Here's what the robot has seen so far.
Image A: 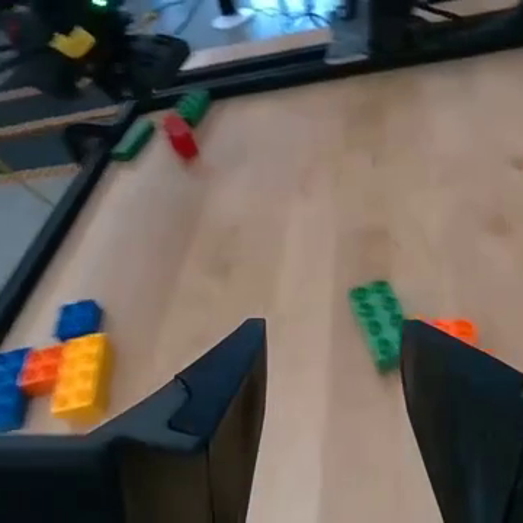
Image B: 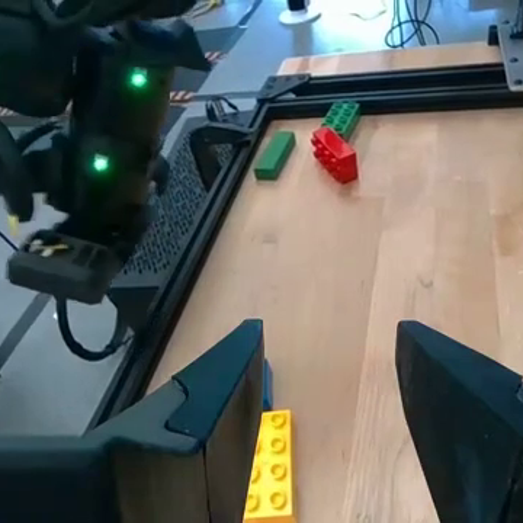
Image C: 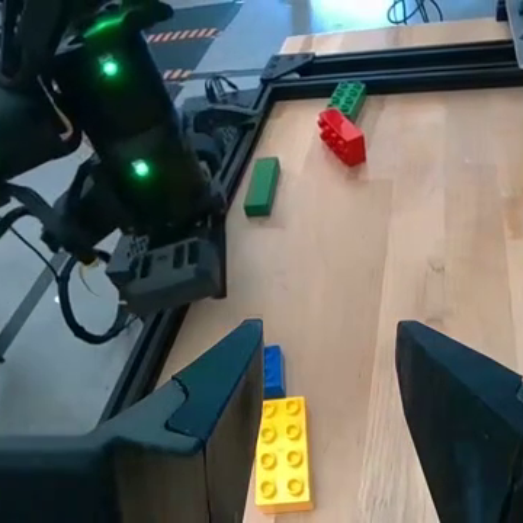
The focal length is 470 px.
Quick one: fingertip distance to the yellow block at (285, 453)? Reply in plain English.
The yellow block at (285, 453) is 7.7 in away.
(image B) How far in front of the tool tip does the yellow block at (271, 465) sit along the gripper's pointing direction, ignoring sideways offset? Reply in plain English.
5.0 in ahead.
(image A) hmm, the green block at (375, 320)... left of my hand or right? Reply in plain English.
Hmm, right.
